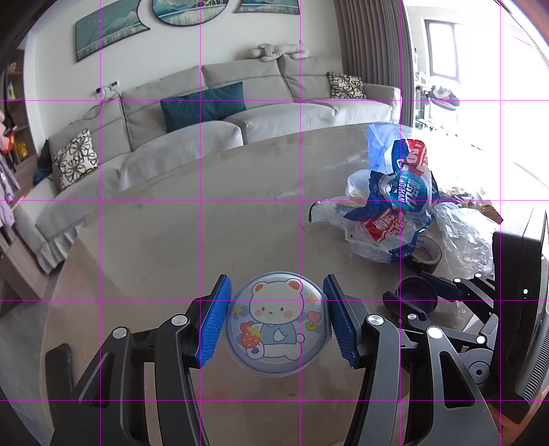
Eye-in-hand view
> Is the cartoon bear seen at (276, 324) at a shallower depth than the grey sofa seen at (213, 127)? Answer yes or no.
yes
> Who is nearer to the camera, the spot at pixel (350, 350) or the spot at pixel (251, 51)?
the spot at pixel (350, 350)
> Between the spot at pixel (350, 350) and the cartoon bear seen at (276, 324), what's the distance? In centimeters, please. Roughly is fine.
4 centimeters
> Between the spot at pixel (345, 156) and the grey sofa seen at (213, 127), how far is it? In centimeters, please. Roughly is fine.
95 centimeters
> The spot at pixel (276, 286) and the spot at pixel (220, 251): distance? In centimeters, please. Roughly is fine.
17 centimeters
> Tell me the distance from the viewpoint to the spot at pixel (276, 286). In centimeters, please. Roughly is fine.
10 centimeters
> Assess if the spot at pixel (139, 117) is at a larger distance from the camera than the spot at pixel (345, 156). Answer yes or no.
yes
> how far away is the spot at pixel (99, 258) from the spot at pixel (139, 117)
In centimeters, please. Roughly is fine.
149 centimeters
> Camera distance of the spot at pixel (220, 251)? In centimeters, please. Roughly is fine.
26 centimeters
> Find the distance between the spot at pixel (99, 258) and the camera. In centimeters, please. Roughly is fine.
28 centimeters
